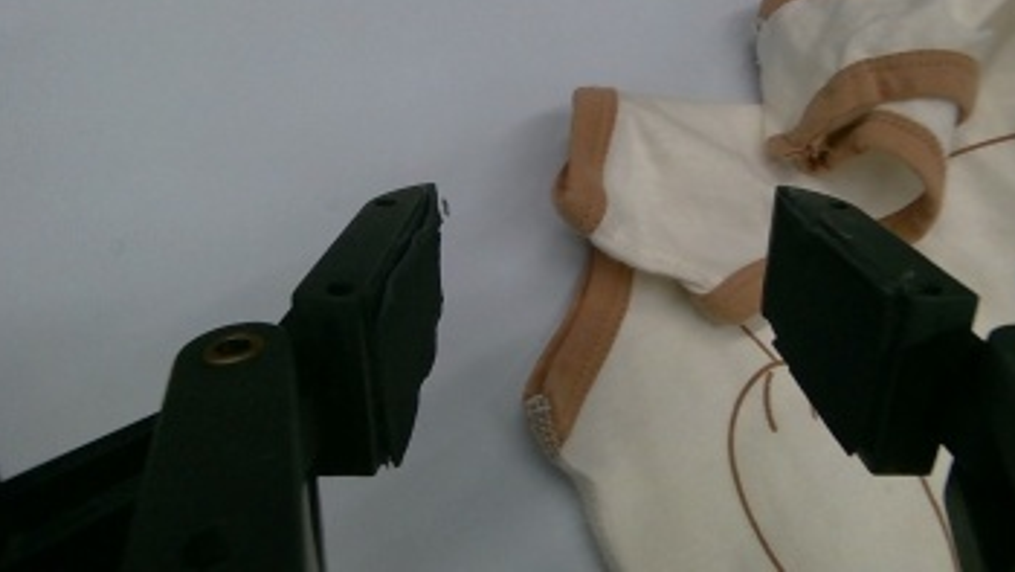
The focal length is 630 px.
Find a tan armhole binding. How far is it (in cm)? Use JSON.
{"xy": [578, 349], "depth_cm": 16.1}
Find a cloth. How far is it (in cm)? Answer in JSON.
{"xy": [952, 111], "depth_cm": 16.6}
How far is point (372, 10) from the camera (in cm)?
20.5
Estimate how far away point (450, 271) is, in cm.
16.9
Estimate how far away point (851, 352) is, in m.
0.081
